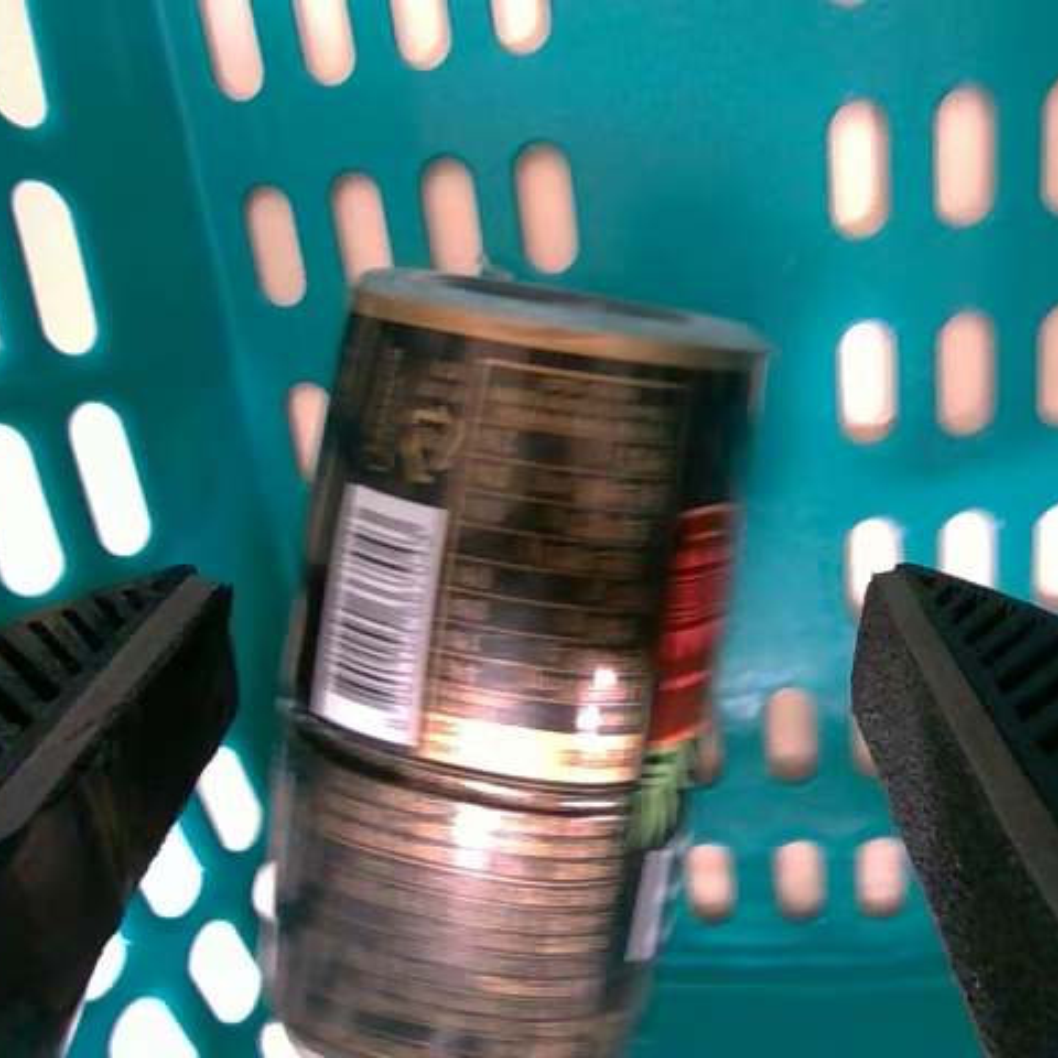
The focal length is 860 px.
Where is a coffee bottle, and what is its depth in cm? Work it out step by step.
Position in the image: (508, 583)
Edge pixels: (288, 646), (700, 717)
Apparent span = √((700 - 288)² + (717 - 646)²) = 418 px
True span ≈ 5.4 cm
Depth = focal length · true span / apparent span = 860 · 5.4 / 418 = 11.1 cm
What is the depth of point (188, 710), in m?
0.100
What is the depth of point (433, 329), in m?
0.101
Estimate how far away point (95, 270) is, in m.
0.139
